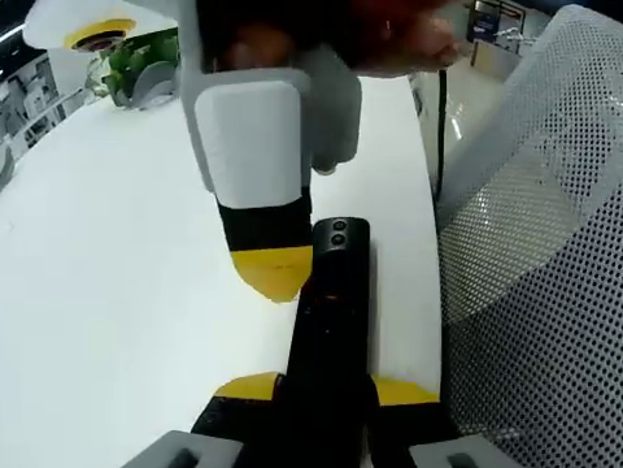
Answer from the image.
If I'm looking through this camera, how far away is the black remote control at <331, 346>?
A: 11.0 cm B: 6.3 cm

A

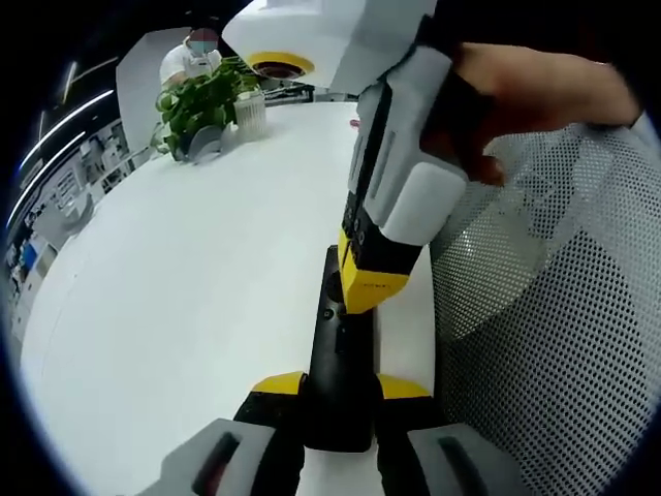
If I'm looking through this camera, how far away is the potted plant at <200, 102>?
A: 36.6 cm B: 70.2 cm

A

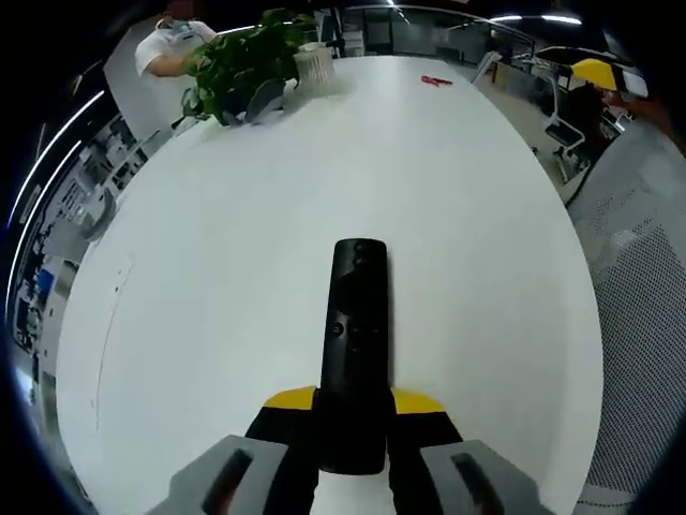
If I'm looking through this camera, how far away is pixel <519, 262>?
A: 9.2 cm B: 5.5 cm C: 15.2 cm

C

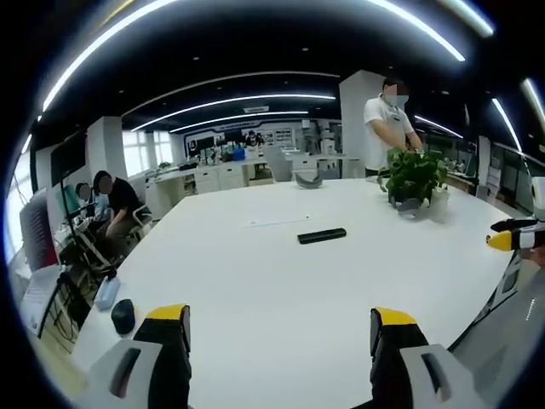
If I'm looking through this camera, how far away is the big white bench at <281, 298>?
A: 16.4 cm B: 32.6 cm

B

